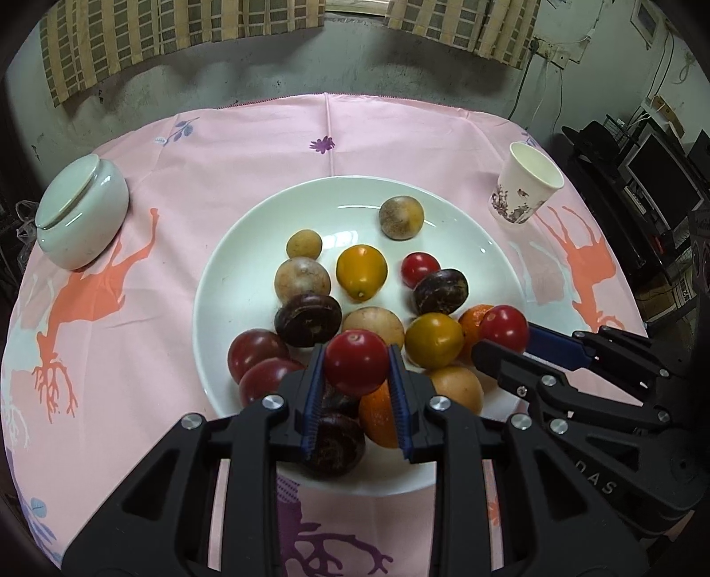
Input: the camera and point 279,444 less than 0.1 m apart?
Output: Yes
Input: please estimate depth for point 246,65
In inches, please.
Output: 22.6 in
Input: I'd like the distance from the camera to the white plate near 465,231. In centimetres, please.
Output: 23.9 cm
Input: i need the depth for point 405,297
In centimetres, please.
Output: 22.1 cm
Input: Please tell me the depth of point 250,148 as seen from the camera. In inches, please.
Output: 11.3 in
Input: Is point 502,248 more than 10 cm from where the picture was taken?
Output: Yes
